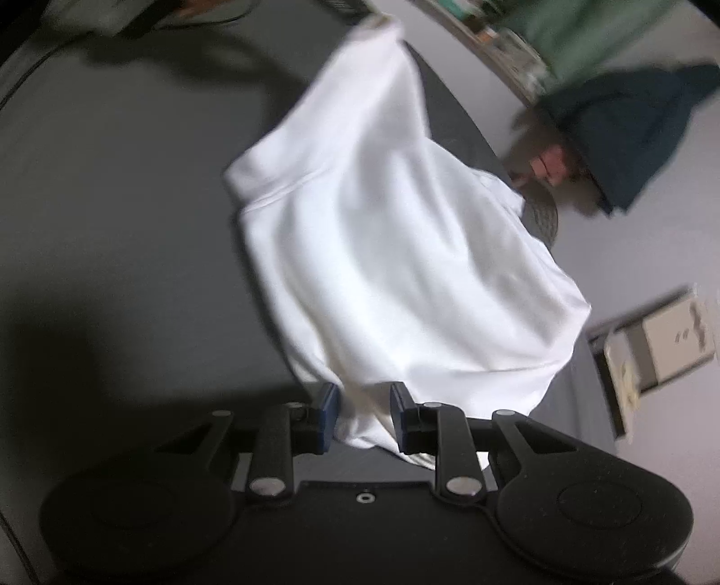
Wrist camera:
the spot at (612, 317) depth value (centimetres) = 107.5
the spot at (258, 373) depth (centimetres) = 14.8
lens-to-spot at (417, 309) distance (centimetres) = 16.6
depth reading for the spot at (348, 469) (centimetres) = 15.2
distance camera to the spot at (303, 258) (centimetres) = 15.7
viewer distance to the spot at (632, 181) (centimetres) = 75.2
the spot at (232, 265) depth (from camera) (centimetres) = 15.7
